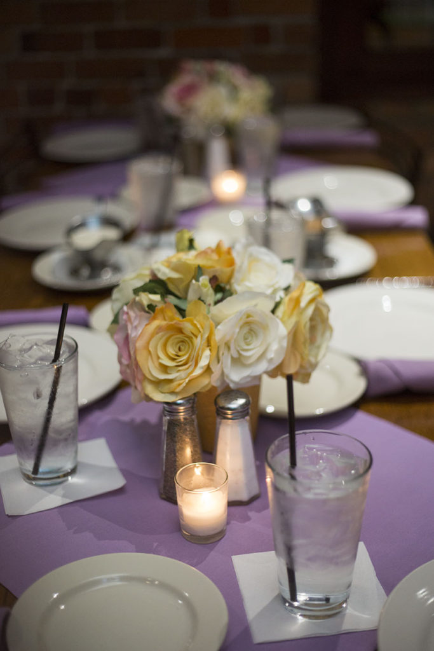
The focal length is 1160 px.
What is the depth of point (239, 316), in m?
1.040
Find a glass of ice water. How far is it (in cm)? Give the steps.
Location: (318, 518)
Edges: (314, 617), (320, 430)
Apparent span = sqrt((320 - 314)^2 + (617 - 430)^2) = 187 px
Physical span ≈ 15.2 cm
Distance = focal length * physical span / apparent span = 1160 * 15.2 / 187 = 94.3 cm
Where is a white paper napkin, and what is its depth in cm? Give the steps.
Location: (291, 624)
Edges: (243, 597), (382, 604)
Apparent span = sqrt((382 - 243)^2 + (604 - 597)^2) = 139 px
Physical span ≈ 11.7 cm
Distance = focal length * physical span / apparent span = 1160 * 11.7 / 139 = 97.6 cm
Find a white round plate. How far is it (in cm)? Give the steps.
Location: (346, 187)
Edges: (272, 184), (412, 191)
Apparent span = sqrt((412 - 272)^2 + (191 - 184)^2) = 140 px
Physical span ≈ 26.4 cm
Distance = focal length * physical span / apparent span = 1160 * 26.4 / 140 = 218.7 cm
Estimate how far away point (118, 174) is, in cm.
236.3
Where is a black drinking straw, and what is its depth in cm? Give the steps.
Location: (292, 465)
Edges: (290, 375), (292, 599)
Apparent span = sqrt((292 - 290)^2 + (599 - 375)^2) = 224 px
Physical span ≈ 18.6 cm
Distance = focal length * physical span / apparent span = 1160 * 18.6 / 224 = 96.3 cm
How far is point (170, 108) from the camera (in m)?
2.281
